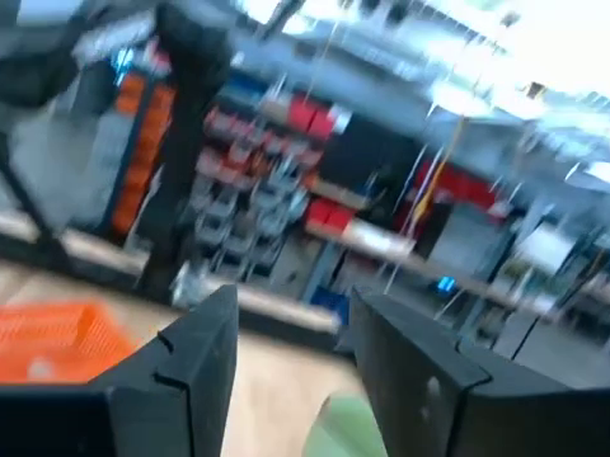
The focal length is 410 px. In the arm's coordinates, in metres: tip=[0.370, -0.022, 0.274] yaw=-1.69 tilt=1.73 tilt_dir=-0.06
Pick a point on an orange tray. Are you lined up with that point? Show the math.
Orange tray: pixel (37, 343)
Where the gripper would land, going straight down: below the picture
Offset right in the picture ≈ -0.173 m
Offset up in the picture ≈ 0.317 m
Picture right, in the arm's axes = (cos(yaw), sin(yaw)) = (cos(-1.69), sin(-1.69)) = (-0.119, -0.993)
Picture up, in the arm's axes = (-sin(yaw), cos(yaw)) = (0.993, -0.119)
Move = offset right · picture right + offset up · picture up = -0.173 · (-0.119, -0.993) + 0.317 · (0.993, -0.119) = (0.335, 0.134) m
Target = tip + move = (0.370, -0.022) + (0.335, 0.134) = (0.705, 0.112) m
Distance to move = √(0.335² + 0.134²) = 0.361 m
Lined up (within 0.02 m)? 0.361 ≥ 0.02, so no
